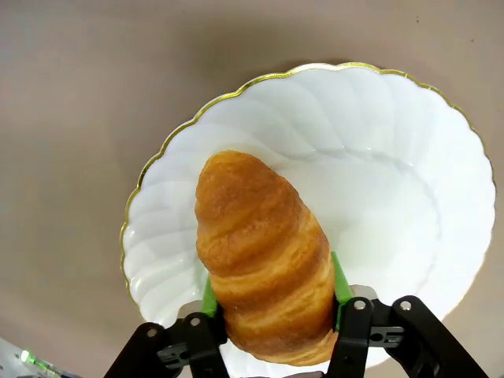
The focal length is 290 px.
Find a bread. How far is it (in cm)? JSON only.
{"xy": [264, 255], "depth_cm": 10.1}
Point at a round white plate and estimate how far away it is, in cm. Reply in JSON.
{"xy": [378, 157], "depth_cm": 11.7}
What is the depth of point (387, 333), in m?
0.090
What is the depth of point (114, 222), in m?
0.142
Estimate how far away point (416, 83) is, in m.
0.098
